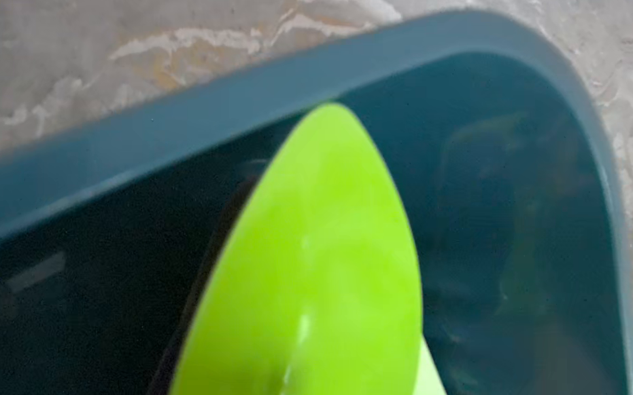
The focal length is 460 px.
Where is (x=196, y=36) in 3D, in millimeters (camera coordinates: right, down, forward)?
(-30, -37, 111)

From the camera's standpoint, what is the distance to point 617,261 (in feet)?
0.374

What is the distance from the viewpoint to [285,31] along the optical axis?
12.8cm

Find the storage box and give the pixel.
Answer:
(22, 174)

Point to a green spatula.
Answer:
(306, 286)

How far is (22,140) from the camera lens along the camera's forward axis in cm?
8.6

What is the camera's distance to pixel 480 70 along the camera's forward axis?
0.300ft

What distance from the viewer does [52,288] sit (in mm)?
89

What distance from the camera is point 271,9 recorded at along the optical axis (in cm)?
12.5

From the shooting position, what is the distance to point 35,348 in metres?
0.088

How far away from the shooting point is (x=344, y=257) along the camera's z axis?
92mm
